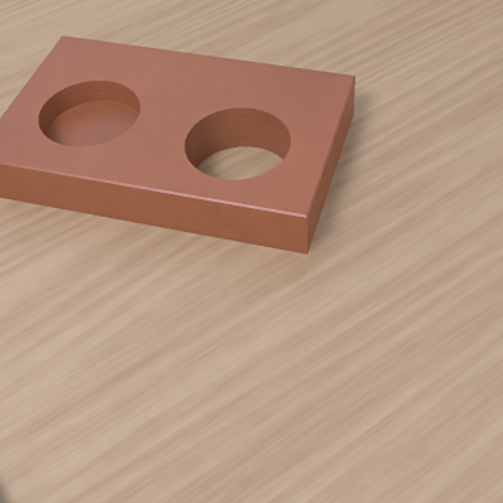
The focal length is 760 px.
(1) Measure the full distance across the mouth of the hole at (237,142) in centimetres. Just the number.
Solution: 3
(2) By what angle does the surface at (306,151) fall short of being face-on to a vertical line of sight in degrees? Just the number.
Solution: 0
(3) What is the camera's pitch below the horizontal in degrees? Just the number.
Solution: 49
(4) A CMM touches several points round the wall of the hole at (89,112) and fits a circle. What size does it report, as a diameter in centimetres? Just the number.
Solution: 3
